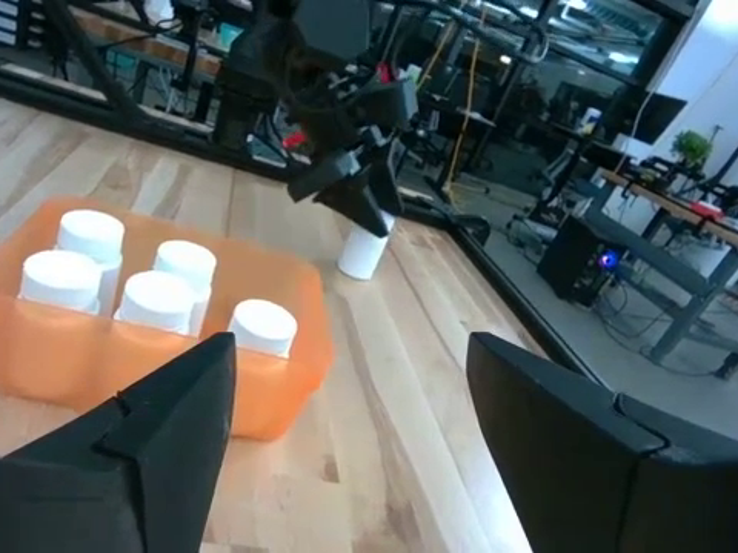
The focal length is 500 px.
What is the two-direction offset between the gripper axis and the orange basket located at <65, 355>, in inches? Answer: left: 5.2 / down: 2.6
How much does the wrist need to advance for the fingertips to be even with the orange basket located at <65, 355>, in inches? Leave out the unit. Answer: 4.6
